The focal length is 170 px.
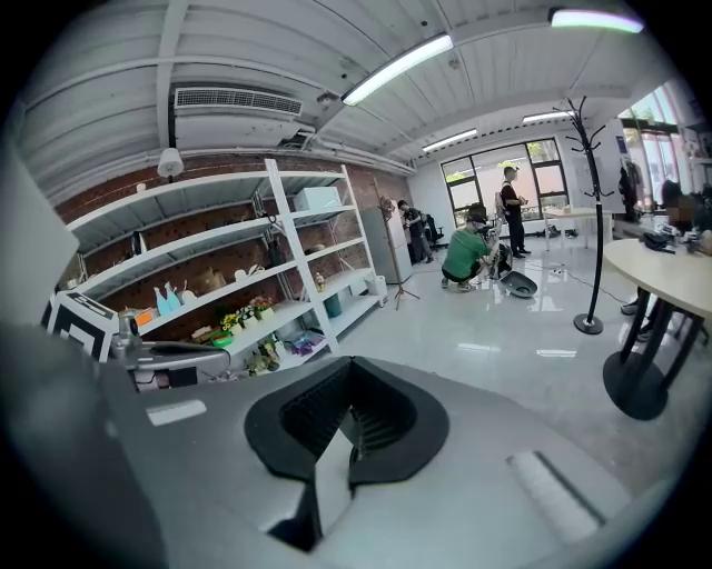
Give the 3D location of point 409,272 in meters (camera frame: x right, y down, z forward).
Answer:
(1.055, -0.193, 3.150)

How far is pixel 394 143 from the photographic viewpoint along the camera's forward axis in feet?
9.72

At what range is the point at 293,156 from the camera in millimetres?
2066

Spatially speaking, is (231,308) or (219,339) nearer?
(219,339)

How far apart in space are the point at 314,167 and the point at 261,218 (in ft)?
5.81

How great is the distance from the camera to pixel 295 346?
4.871 ft

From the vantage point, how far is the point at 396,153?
11.963ft

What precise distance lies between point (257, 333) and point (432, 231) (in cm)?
507.0

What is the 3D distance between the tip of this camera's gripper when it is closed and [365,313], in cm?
223.2

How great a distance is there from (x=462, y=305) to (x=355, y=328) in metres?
1.30

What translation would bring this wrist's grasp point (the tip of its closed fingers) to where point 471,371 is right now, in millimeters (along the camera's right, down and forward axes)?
(806, 562, 839)

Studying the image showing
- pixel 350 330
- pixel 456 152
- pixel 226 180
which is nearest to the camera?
pixel 226 180

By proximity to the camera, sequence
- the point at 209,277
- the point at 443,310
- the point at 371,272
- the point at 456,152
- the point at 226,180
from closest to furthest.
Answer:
the point at 226,180, the point at 209,277, the point at 443,310, the point at 371,272, the point at 456,152

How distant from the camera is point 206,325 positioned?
4.356 ft

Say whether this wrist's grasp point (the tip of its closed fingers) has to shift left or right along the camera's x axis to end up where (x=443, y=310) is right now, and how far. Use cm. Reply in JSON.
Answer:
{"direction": "right", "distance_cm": 100.7}

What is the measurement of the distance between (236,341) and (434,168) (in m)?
5.92

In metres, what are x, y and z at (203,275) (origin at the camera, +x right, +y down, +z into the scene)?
(-1.311, -0.067, 1.155)

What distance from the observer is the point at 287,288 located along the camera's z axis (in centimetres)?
192.4

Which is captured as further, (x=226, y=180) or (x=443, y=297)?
(x=443, y=297)

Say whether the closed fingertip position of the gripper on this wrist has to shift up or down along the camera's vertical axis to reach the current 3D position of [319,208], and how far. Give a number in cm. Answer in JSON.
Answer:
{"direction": "up", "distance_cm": 81.4}

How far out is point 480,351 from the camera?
1.06m

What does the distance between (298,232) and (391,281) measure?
1.84 m

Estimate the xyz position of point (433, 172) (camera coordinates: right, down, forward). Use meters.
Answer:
(2.331, -3.296, 4.236)

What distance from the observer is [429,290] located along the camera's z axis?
2.37 m

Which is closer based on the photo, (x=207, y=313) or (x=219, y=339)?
(x=219, y=339)

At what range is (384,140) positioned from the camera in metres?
2.90

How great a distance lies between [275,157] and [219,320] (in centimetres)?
216.9
